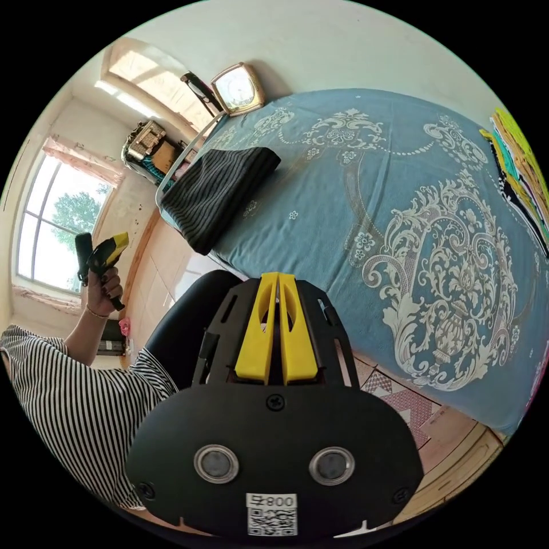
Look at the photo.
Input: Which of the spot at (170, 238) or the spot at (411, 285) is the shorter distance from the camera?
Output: The spot at (411, 285)
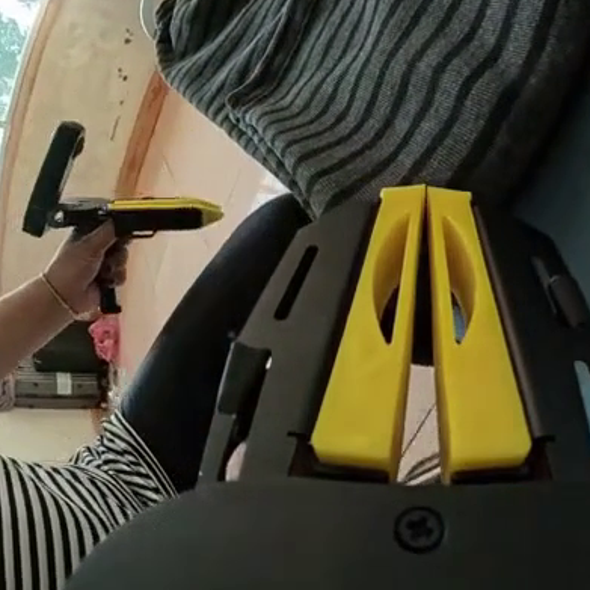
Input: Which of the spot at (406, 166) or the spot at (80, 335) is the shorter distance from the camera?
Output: The spot at (406, 166)
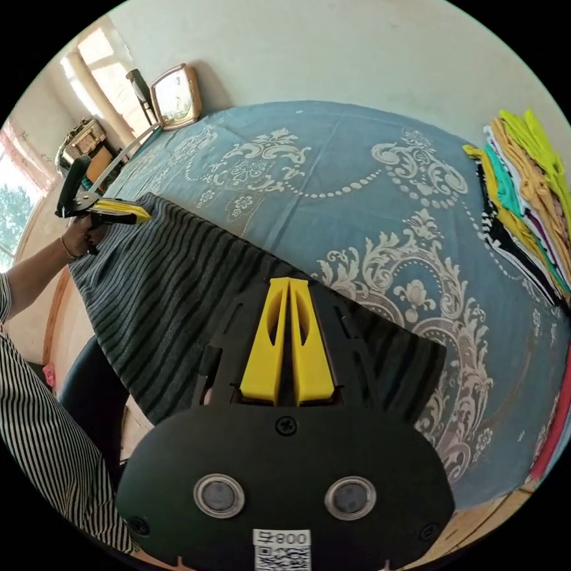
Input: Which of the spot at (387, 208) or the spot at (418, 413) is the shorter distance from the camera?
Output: The spot at (418, 413)
